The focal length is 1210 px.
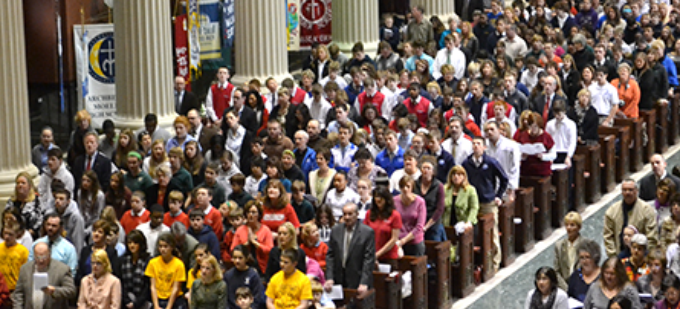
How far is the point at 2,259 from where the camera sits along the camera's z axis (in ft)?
38.7

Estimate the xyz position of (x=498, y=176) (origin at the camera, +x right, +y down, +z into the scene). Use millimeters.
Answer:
(1937, 270, 14749)

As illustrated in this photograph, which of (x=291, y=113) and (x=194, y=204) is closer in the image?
(x=194, y=204)

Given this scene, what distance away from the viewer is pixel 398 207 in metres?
13.2

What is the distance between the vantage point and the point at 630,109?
19.4 m

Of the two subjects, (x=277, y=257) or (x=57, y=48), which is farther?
(x=57, y=48)

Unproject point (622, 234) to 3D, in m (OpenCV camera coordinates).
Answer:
(2.87, 0.81, 12.27)

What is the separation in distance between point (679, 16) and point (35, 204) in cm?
1469

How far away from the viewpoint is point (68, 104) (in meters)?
23.6

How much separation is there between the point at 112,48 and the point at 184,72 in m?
4.09

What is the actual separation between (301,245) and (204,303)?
1825 millimetres

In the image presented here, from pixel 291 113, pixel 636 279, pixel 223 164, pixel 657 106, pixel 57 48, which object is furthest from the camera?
pixel 57 48

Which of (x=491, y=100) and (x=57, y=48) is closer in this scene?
(x=491, y=100)

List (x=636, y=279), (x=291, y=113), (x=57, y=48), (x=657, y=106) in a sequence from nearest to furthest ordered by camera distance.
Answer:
(x=636, y=279)
(x=291, y=113)
(x=657, y=106)
(x=57, y=48)

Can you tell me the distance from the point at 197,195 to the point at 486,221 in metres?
3.91

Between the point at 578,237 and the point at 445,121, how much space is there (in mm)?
5521

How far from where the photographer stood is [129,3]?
17377 millimetres

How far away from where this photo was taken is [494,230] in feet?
48.8

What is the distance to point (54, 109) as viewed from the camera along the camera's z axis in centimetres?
2381

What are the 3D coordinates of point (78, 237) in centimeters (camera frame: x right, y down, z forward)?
(-274, 87, 1270)

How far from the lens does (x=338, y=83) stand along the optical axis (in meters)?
19.2

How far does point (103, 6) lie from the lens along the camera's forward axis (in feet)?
84.2

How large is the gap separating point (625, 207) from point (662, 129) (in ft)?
28.2
